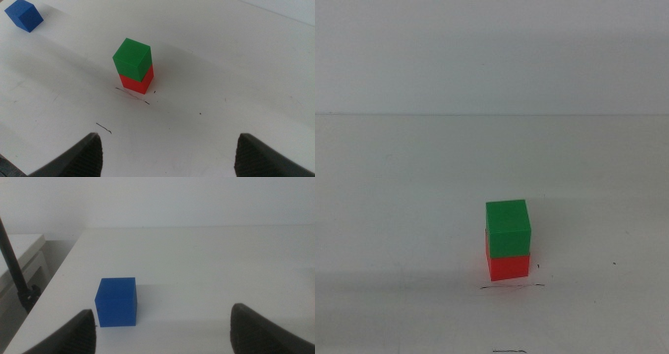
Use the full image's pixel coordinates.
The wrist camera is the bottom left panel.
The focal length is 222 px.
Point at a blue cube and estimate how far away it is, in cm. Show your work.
Location: (116, 302)
Endpoints: (115, 277), (117, 326)
Size in pixels = √((117 - 115)² + (326 - 277)²) = 49 px
Actual size ≈ 7.1 cm
Distance from the camera = focal length × actual size / size in pixels = 222 × 7.1 / 49 = 32.2 cm
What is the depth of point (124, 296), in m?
0.302
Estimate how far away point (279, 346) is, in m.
0.075
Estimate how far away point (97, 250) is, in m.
0.530
